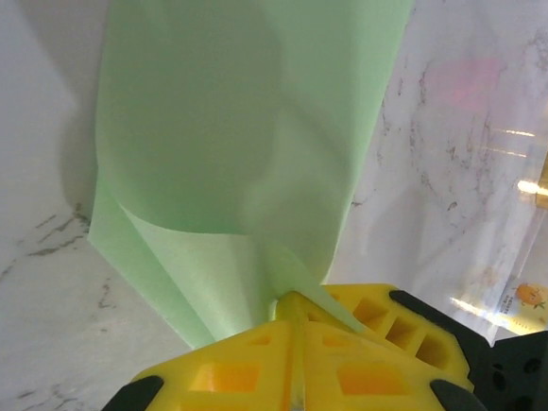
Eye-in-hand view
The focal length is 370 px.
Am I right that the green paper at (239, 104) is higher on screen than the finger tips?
Yes.
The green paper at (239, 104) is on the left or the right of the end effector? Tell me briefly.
The green paper at (239, 104)? left.
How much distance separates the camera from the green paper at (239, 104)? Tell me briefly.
The green paper at (239, 104) sits about 0.10 m away.
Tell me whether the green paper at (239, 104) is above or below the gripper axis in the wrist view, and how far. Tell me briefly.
The green paper at (239, 104) is 0.05 m up.
